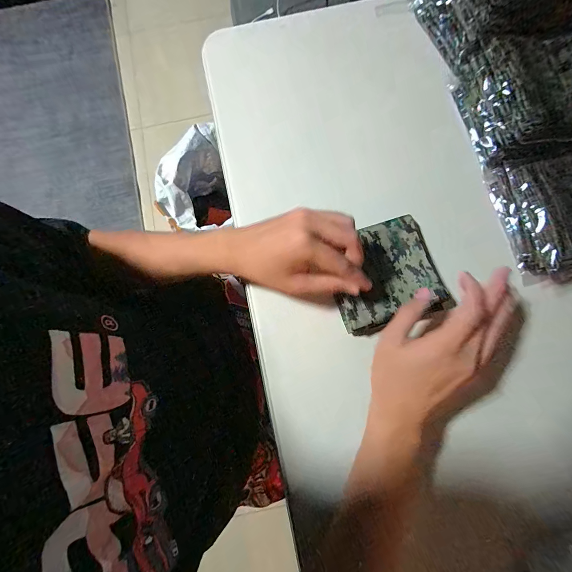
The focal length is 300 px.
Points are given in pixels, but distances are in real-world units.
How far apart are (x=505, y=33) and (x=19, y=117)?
5.721ft

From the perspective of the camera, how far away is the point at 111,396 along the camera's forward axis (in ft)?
0.755

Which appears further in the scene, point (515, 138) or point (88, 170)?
point (88, 170)

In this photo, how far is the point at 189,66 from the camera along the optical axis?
165.5 cm

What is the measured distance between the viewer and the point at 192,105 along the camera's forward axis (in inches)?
67.37

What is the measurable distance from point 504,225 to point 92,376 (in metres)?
0.463

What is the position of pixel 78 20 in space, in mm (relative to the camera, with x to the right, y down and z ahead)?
(-942, -1205, 1350)

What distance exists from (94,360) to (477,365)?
12.33 inches

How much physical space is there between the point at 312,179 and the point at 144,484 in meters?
0.430

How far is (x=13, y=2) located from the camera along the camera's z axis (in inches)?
55.00

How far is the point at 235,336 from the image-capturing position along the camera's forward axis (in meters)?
0.508

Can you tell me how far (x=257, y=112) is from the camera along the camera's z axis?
428 mm

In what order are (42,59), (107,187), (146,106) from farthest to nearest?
(146,106) → (42,59) → (107,187)

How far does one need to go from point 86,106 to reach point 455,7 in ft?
4.923

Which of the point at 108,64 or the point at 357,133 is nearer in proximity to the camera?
the point at 357,133

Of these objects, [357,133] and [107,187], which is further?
[107,187]

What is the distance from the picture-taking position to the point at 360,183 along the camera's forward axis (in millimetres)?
457

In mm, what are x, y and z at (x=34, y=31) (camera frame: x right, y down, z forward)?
(-1135, -1149, 1344)

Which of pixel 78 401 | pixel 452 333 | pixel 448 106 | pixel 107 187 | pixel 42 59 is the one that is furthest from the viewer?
pixel 42 59

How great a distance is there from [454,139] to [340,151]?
0.153 metres

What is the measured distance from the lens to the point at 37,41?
1.339 meters

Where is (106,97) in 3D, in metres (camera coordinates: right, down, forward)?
(-0.776, -0.817, 1.290)

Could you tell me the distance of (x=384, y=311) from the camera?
1.095 ft
